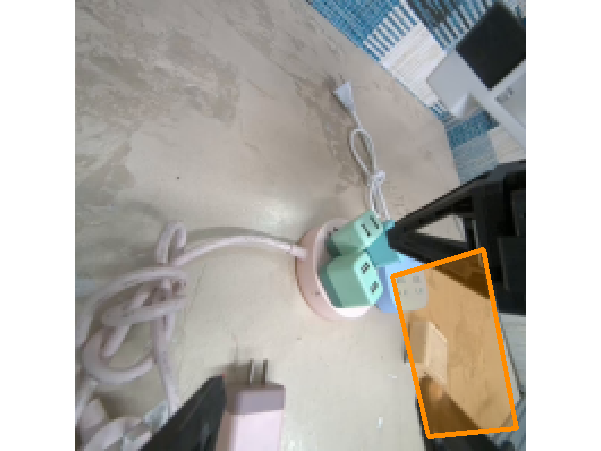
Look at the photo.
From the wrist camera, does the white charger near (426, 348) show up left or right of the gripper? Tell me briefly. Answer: Right.
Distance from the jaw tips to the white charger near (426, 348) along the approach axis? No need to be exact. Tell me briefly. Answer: Approx. 159 mm.
